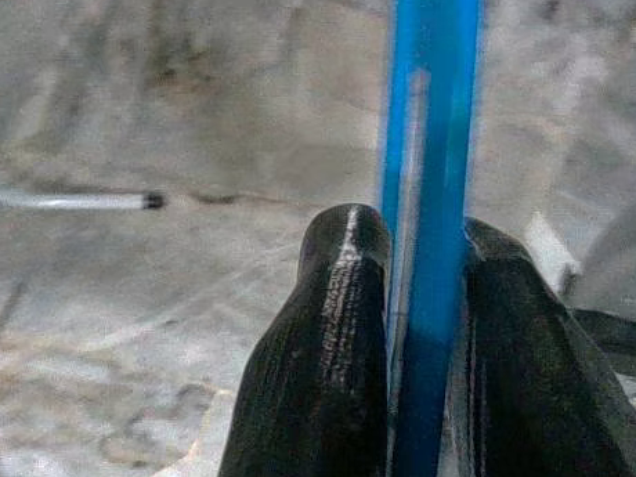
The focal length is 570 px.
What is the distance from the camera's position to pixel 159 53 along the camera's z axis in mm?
1094

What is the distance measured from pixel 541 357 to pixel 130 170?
3.263 ft

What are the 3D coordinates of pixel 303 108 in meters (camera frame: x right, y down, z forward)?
(-0.024, -0.230, 0.996)

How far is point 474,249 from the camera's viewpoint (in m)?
0.073

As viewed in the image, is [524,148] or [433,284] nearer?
[433,284]

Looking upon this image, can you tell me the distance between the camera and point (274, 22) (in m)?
1.094

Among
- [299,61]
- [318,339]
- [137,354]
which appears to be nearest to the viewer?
[318,339]

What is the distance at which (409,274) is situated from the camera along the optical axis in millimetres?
73

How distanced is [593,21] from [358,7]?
0.454 metres

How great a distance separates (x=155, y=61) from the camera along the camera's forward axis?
1086 mm

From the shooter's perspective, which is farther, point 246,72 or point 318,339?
point 246,72

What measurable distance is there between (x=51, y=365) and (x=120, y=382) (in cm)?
11.1

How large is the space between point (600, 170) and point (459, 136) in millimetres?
926

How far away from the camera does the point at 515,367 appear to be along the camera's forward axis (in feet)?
0.202

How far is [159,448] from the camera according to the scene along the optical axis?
0.795m

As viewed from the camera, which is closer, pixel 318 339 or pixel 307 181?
pixel 318 339

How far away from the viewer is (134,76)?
3.526 ft

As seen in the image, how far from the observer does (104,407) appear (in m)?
0.829

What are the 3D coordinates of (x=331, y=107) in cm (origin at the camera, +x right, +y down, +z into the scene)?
(2.4, -23.3, 99.3)

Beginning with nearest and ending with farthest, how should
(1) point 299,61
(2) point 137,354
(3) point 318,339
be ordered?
(3) point 318,339, (2) point 137,354, (1) point 299,61

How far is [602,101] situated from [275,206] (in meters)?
0.591

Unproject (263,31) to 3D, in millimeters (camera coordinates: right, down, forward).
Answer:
(-105, -403, 1088)

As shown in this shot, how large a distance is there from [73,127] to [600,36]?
97.9cm
